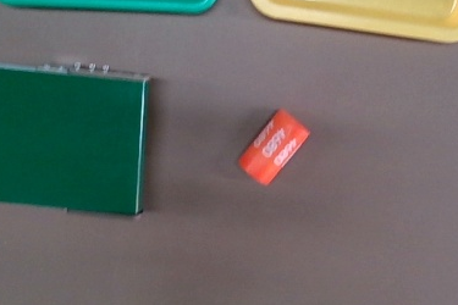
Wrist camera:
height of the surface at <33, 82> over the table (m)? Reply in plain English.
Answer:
Its height is 0.07 metres.
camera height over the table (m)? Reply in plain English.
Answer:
The camera is at 0.56 metres.
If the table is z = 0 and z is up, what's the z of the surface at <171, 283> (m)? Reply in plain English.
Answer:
Its height is 0.00 metres.
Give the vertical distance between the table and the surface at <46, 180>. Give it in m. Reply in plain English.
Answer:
Its height is 0.07 metres.
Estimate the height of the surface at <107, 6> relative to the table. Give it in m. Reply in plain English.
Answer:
Its height is 0.02 metres.
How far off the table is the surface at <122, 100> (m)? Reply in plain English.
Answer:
Its height is 0.07 metres.
